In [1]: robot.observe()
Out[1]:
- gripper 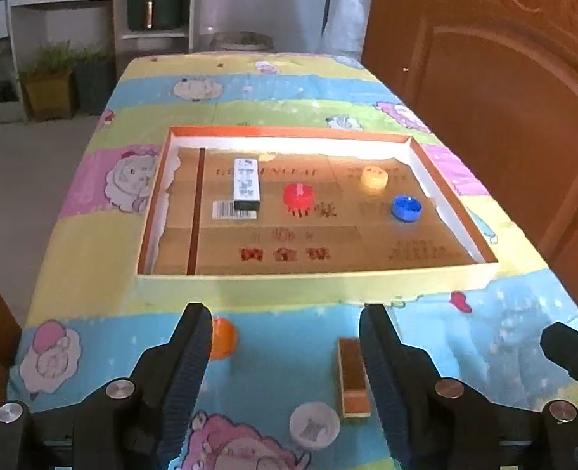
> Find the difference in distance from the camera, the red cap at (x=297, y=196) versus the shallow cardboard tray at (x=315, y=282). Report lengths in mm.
about 95 mm
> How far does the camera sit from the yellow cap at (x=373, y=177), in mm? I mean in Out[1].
about 423 mm
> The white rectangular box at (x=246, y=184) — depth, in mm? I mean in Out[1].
about 387 mm
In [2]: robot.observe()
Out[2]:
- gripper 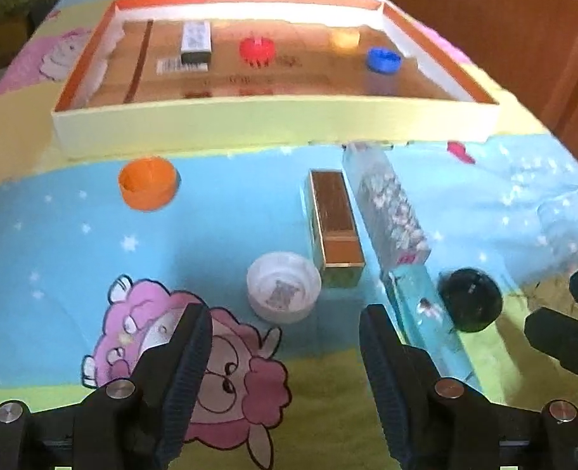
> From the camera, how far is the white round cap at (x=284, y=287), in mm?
about 161 mm
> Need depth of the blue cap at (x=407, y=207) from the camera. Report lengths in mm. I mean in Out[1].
about 396 mm
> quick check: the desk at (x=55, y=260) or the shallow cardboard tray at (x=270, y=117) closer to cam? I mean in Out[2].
the desk
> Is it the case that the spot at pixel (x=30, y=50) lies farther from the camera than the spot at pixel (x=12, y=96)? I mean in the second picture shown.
yes
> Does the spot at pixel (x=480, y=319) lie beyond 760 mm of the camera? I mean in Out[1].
no
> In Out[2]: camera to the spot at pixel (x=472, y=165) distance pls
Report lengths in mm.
about 248 mm
